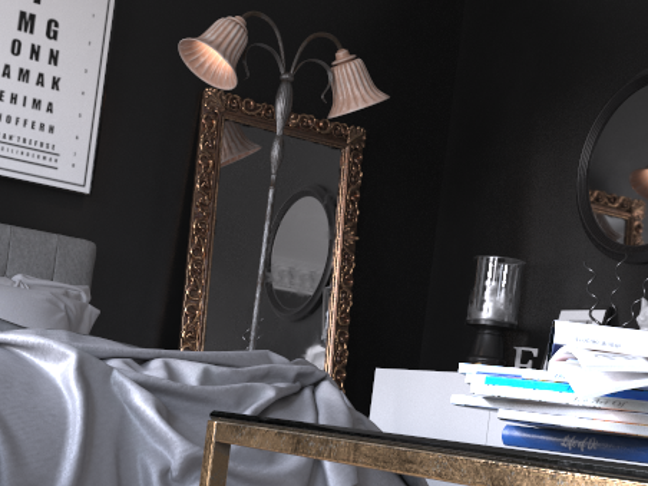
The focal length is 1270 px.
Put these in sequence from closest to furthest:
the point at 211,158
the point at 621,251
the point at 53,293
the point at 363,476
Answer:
the point at 363,476 → the point at 53,293 → the point at 621,251 → the point at 211,158

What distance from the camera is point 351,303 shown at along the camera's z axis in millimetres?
6839

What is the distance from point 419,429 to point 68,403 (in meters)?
3.00

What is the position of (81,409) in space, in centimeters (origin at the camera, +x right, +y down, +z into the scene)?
(-63, 43, 323)

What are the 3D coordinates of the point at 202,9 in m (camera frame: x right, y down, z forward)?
(-0.62, -1.18, 6.61)

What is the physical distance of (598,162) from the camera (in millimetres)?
6271

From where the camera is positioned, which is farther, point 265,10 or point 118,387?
point 265,10

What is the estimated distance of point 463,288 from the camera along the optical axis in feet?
23.0

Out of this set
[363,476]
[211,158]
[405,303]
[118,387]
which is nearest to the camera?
[118,387]

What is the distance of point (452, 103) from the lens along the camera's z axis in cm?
743

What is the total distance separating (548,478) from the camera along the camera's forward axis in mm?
976

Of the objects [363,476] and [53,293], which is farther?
[53,293]

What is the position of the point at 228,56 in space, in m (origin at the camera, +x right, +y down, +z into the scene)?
(-0.43, -0.82, 5.77)

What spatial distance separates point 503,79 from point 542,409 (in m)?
6.00

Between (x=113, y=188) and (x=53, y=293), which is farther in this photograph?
(x=113, y=188)

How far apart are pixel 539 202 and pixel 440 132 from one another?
0.97 meters

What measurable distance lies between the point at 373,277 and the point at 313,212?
1.81 ft

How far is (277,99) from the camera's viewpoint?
604 cm

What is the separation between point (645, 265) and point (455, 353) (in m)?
1.38

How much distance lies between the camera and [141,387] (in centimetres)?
337

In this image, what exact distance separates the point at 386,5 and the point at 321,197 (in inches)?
46.1

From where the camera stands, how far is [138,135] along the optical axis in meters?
6.38

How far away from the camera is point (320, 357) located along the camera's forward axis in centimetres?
671
